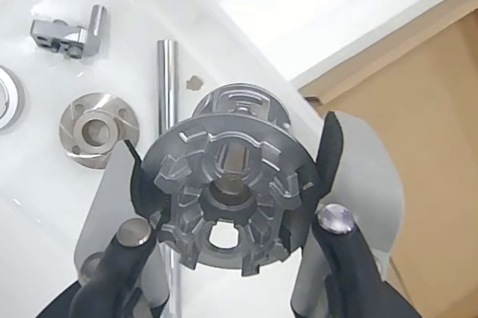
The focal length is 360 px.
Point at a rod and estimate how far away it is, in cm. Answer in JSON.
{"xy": [166, 90], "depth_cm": 28.0}
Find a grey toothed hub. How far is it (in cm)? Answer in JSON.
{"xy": [224, 148], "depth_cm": 11.0}
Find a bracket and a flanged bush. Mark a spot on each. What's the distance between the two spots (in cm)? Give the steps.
Bracket: pixel (67, 34), depth ≈ 24.8 cm
Flanged bush: pixel (98, 130), depth ≈ 26.7 cm
Difference in the image plane ≈ 6.8 cm
Depth difference = 26.7 − 24.8 = 1.9 cm
Total distance = √(difference in the image plane² + depth difference²) = √(6.8² + 1.9²) = 7.1 cm
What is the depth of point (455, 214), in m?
0.355
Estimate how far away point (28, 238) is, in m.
0.269
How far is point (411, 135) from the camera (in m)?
0.340
